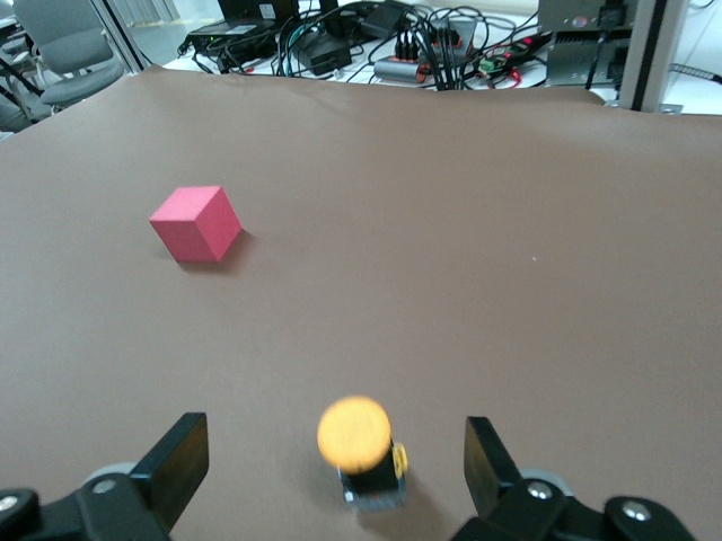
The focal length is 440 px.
Input: The button @ x=357, y=442 is how far from the camera? Use a full sentence.
Output: Along the camera's viewing axis, the button @ x=357, y=442 is 21.4 cm out.
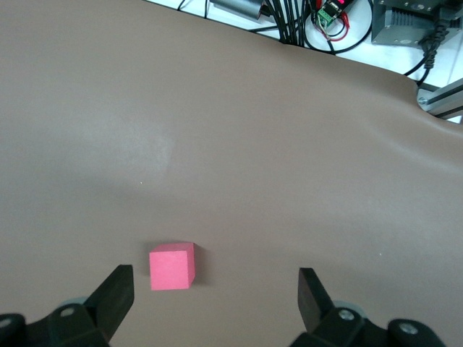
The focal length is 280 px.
Input: The red cube @ x=172, y=265 is how far from the camera? Use a full sentence.
Output: Along the camera's viewing axis, the red cube @ x=172, y=265 is 43.0 cm out.
